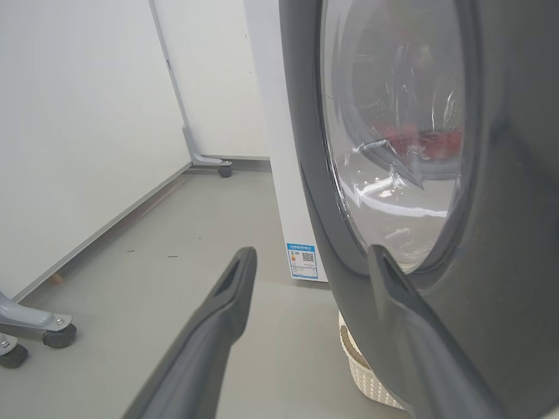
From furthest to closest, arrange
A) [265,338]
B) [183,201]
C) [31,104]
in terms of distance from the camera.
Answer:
1. [183,201]
2. [31,104]
3. [265,338]

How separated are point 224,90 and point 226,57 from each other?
12.0 cm

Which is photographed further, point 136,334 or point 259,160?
point 259,160

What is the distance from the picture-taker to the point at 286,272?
29.55 inches

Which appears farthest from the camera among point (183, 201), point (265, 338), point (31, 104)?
point (183, 201)

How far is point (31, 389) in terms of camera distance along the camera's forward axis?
0.565m

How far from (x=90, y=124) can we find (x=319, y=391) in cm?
94.7

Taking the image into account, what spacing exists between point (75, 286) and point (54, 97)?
51.5 centimetres

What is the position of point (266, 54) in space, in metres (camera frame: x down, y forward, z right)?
(-0.230, 0.435, -0.017)

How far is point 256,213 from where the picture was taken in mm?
1034

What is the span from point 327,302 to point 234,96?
88.5 cm

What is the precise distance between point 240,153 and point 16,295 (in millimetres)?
871

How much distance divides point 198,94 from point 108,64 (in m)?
0.340

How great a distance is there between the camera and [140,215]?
1143 mm

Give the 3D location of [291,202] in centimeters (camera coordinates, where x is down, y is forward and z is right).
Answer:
(-1.2, 56.2, 2.5)

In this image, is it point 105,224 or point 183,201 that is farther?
point 183,201

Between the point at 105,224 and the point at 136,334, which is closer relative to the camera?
the point at 136,334

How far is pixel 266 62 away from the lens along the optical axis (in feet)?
1.446

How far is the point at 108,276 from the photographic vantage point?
84.5 centimetres

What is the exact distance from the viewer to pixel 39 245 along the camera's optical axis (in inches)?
30.16

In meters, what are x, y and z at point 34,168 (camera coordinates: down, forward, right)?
(-0.102, 0.750, -0.610)

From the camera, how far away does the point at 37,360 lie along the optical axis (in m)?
0.625

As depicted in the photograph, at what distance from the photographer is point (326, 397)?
18.34 inches
